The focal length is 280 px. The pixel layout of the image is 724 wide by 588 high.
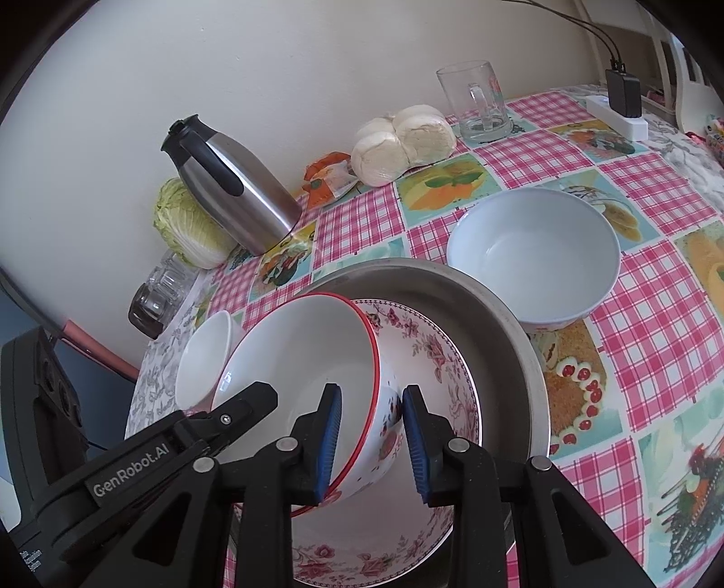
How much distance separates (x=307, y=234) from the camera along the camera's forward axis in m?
0.40

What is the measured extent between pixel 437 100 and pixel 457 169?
0.27 metres

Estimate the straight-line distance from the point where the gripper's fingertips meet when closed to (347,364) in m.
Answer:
0.03

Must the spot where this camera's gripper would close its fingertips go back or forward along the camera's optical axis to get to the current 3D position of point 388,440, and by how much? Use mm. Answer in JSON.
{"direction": "back", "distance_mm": 21}

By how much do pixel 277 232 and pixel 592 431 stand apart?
0.47 m

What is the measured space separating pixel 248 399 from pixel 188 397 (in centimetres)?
18.6

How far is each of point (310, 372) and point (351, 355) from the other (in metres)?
0.03

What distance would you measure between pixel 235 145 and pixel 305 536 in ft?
1.61

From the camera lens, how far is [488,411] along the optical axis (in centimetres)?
10.8

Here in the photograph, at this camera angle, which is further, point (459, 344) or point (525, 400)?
point (459, 344)

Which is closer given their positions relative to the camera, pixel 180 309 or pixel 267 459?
pixel 267 459

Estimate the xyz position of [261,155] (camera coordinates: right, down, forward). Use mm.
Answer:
(-222, -344, 482)

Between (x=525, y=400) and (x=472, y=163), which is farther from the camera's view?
(x=472, y=163)

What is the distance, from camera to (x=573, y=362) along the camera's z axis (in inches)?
5.64

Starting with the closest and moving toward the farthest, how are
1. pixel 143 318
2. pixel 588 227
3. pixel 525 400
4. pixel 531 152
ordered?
pixel 525 400 < pixel 588 227 < pixel 531 152 < pixel 143 318

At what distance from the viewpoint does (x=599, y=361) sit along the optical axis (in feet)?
0.43

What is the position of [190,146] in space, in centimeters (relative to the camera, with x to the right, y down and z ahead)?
(-23.1, -22.5, 25.6)

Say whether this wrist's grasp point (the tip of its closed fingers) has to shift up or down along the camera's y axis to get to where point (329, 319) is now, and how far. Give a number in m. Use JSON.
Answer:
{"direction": "up", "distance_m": 0.036}

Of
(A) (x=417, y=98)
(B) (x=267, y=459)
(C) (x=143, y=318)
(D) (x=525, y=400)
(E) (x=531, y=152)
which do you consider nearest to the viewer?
(B) (x=267, y=459)

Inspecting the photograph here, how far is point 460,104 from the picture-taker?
278 millimetres

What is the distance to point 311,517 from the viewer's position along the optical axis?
5.49 inches

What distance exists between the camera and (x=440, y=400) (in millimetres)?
142

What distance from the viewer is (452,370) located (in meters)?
0.13

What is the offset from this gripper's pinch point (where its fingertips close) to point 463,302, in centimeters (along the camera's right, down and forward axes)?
(5.1, -4.5, 1.5)

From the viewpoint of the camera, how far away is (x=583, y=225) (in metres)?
0.14

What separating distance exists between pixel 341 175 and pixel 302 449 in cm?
39.4

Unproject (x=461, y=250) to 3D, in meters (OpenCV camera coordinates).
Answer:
(0.063, -0.046, 0.175)
